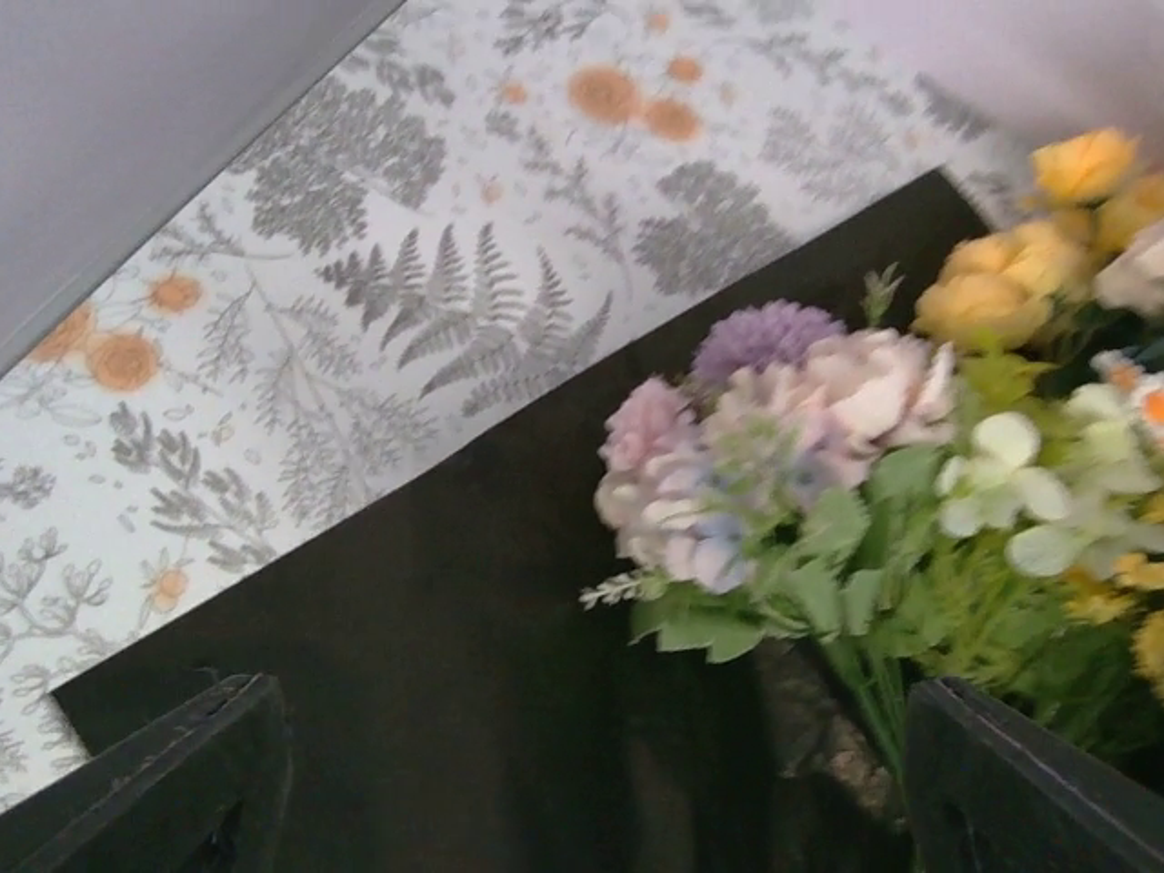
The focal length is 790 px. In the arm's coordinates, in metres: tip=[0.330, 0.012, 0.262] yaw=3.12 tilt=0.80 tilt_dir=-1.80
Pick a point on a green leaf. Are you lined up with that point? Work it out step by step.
Green leaf: pixel (862, 586)
Spot straight below the gripper: (480, 715)
Offset right in the picture: about 0.123 m
Offset up in the picture: about 0.041 m
Picture right, in the arm's axes = (cos(yaw), sin(yaw)) = (cos(3.12), sin(3.12)) = (-1.000, 0.022)
Picture up, in the arm's axes = (-sin(yaw), cos(yaw)) = (-0.022, -1.000)
Move = offset right * picture right + offset up * picture up = 0.123 * (-1.000, 0.022) + 0.041 * (-0.022, -1.000) = (-0.124, -0.038) m
Goal = tip + move = (0.330, 0.012) + (-0.124, -0.038) = (0.206, -0.026) m
Distance to move = sqrt((-0.124)^2 + (-0.038)^2) = 0.130 m
Lined up (within 0.02 m)? 0.130 >= 0.02, so no
